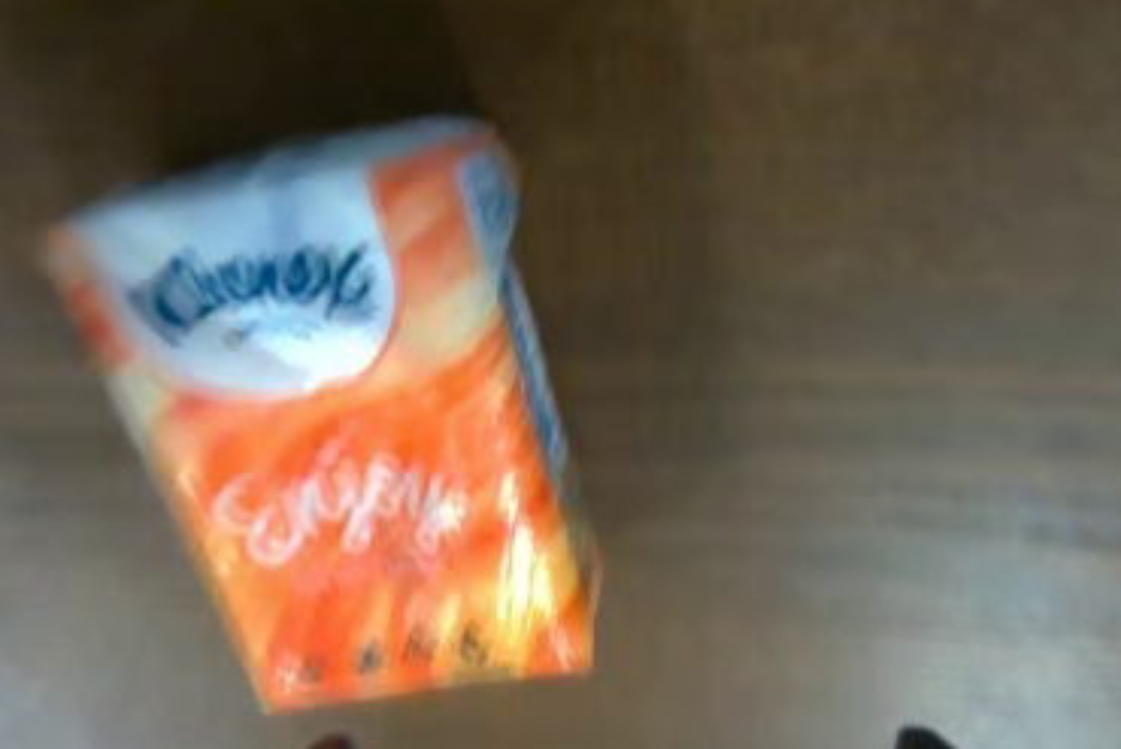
Longest side of the orange packet — how long? -> 2.9 inches
Does the orange packet measure wider than 5 inches across? -> nope
